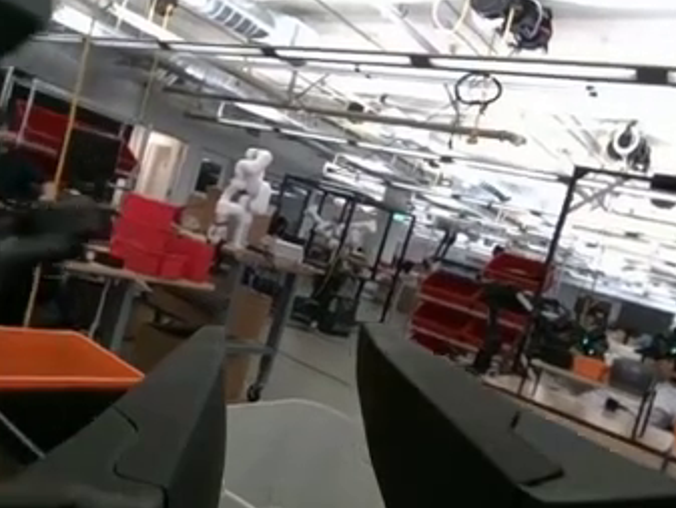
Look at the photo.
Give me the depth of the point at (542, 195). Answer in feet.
That's 16 ft.
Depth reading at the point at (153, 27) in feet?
15 ft, roughly.
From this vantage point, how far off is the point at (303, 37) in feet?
Depth: 15 ft.
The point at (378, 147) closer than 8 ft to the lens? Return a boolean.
False
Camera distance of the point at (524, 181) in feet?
Approximately 16 ft.
